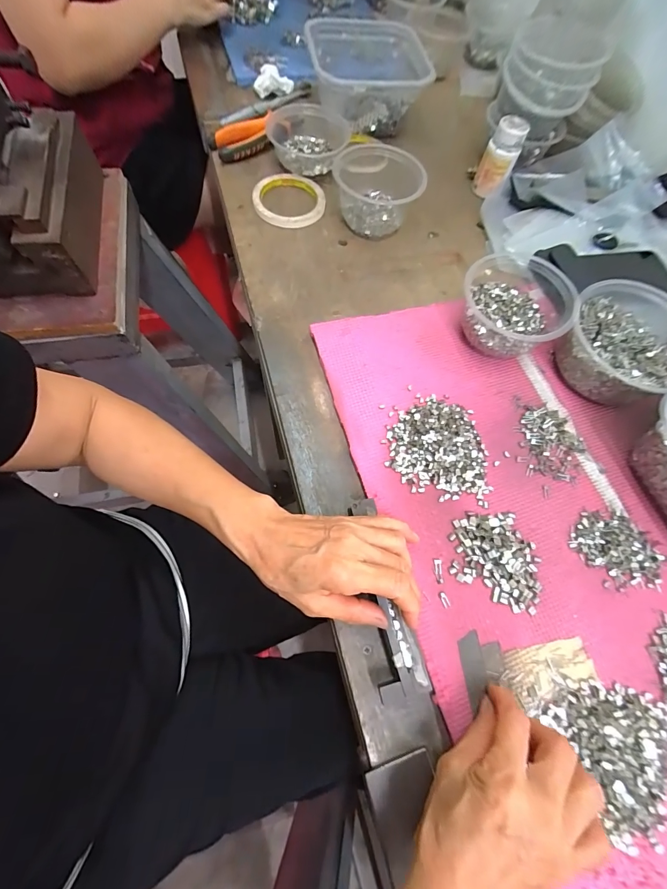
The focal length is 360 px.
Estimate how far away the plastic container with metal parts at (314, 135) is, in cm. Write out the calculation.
Edge pixels: (266, 134), (351, 134)
Physical size ≈ 12.5 cm
Apparent size = 351 - 266 = 85 px
Distance = focal length × physical size / apparent size = 360 × 12.5 / 85 = 52.9 cm
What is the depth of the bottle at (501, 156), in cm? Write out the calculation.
Edge pixels: (518, 116), (479, 197)
Physical size ≈ 12.6 cm
Apparent size = √((518 - 479)² + (197 - 116)²) = 90 px
Distance = focal length × physical size / apparent size = 360 × 12.6 / 90 = 50.4 cm
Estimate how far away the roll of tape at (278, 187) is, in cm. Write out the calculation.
Edge pixels: (252, 201), (325, 201)
Physical size ≈ 10.2 cm
Apparent size = 325 - 252 = 73 px
Distance = focal length × physical size / apparent size = 360 × 10.2 / 73 = 50.3 cm
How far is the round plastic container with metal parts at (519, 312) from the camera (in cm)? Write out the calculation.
Edge pixels: (463, 305), (577, 305)
Physical size ≈ 13.0 cm
Apparent size = 577 - 463 = 114 px
Distance = focal length × physical size / apparent size = 360 × 13.0 / 114 = 41.1 cm
